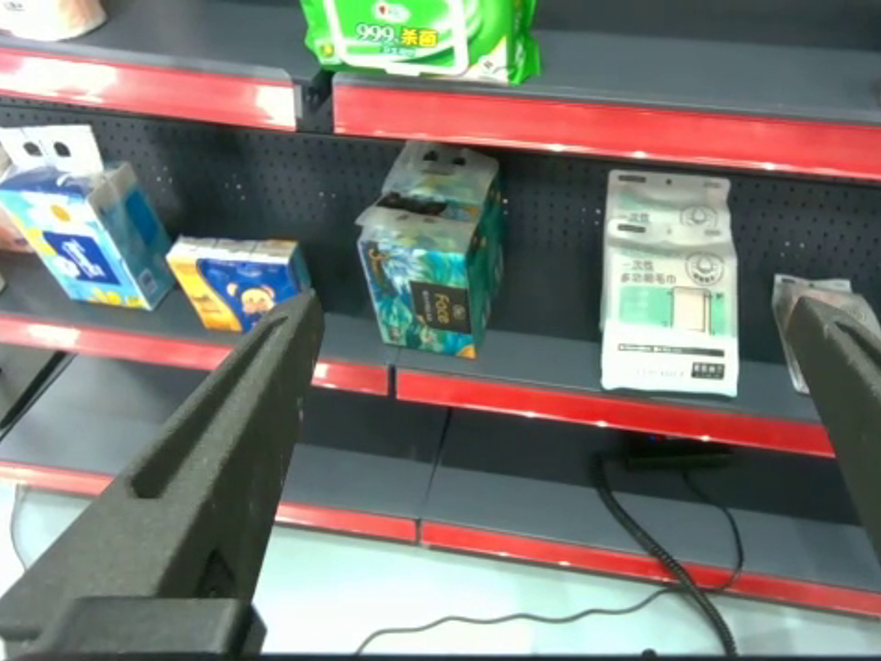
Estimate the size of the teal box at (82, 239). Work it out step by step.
Actual size ≈ 16.6 cm
Endpoints: (47, 265), (145, 196)
Size in the image = sqrt((145 - 47)^2 + (265 - 196)^2) = 120 px
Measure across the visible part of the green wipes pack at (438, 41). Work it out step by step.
Actual size ≈ 19.0 cm
Endpoints: (307, 41), (532, 41)
Size in the image = 532 - 307 = 225 px
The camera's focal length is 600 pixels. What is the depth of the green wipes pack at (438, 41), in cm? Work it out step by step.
Depth = focal length * actual size / size in the image = 600 * 19.0 / 225 = 50.7 cm
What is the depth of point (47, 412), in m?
1.218
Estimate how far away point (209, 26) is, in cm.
56.4
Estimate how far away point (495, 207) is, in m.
0.811
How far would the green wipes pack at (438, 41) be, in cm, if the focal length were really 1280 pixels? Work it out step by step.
Depth = focal length * actual size / size in the image = 1280 * 19.0 / 225 = 108.1 cm
